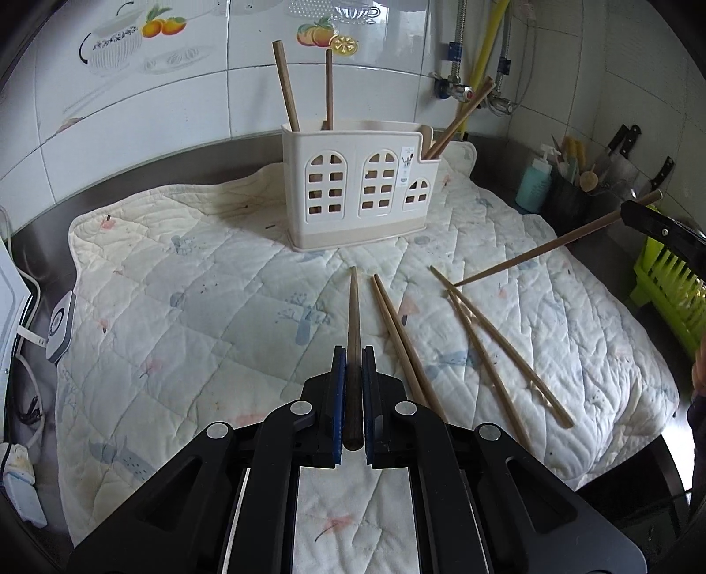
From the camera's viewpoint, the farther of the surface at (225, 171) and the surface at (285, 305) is the surface at (225, 171).
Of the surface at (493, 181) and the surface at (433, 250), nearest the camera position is the surface at (433, 250).
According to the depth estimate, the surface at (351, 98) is thirty-seven centimetres from the camera.
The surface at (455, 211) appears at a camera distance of forty-three centimetres.
